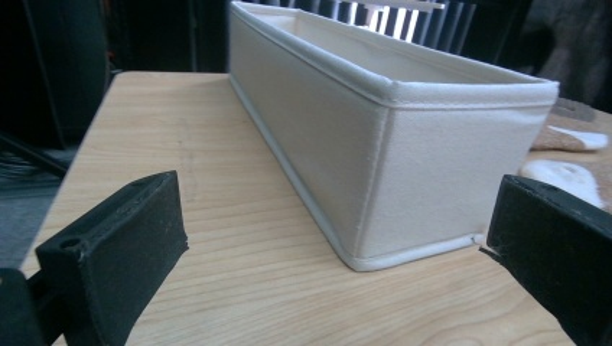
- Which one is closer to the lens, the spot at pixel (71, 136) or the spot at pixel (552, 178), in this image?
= spot at pixel (552, 178)
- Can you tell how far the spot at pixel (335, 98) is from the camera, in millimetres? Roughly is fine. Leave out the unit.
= 163
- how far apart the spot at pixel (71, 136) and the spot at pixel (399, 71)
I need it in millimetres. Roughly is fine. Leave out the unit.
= 1477
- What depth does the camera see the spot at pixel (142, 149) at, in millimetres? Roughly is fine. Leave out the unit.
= 264
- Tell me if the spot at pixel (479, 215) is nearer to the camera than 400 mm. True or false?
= true
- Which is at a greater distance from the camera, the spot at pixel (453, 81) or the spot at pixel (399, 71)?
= spot at pixel (399, 71)
